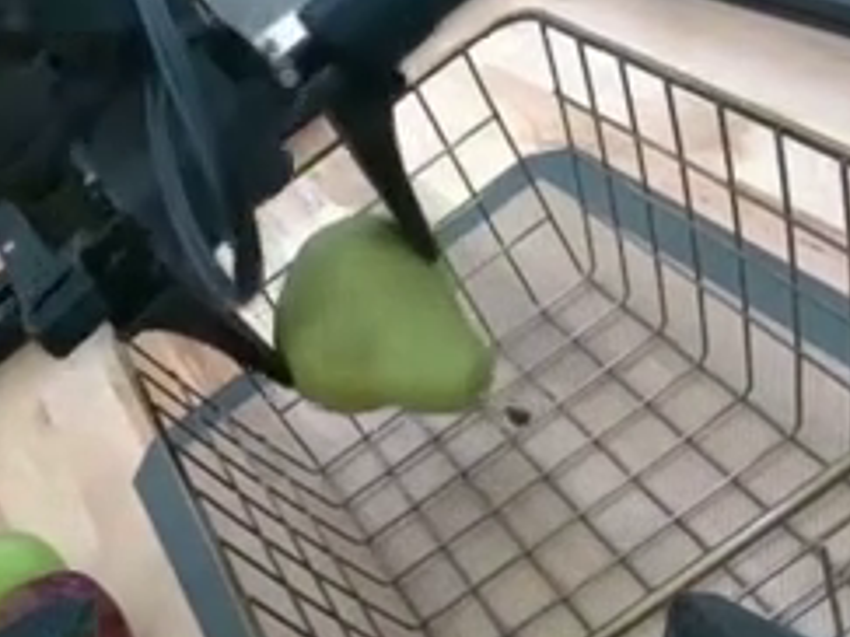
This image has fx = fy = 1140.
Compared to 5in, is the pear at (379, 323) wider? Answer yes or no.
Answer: No
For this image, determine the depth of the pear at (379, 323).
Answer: 42.7cm
